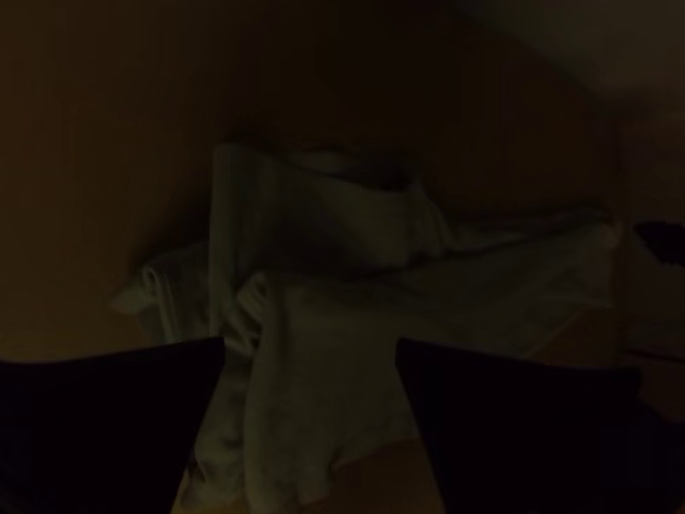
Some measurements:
<question>Need depth of the spot at pixel (x=365, y=187) from the camera.
[a] 8.6 inches [b] 5.1 inches</question>
<answer>a</answer>
<question>How much distance separates the camera from the spot at pixel (x=500, y=20)?
[a] 6.4 inches [b] 11.8 inches</question>
<answer>b</answer>
<question>Is the spot at pixel (x=262, y=259) nearer to the point the photo was taken from than the spot at pixel (x=338, y=80)?
[a] Yes [b] No</question>
<answer>a</answer>
<question>Of the spot at pixel (x=490, y=33) and the spot at pixel (x=245, y=218), which sits deeper in the scene?
[a] the spot at pixel (x=490, y=33) [b] the spot at pixel (x=245, y=218)</question>
<answer>a</answer>
<question>Estimate the distance between the camera and the spot at pixel (x=551, y=129).
[a] 10.1 inches [b] 14.8 inches [c] 21.5 inches [d] 7.0 inches</question>
<answer>b</answer>
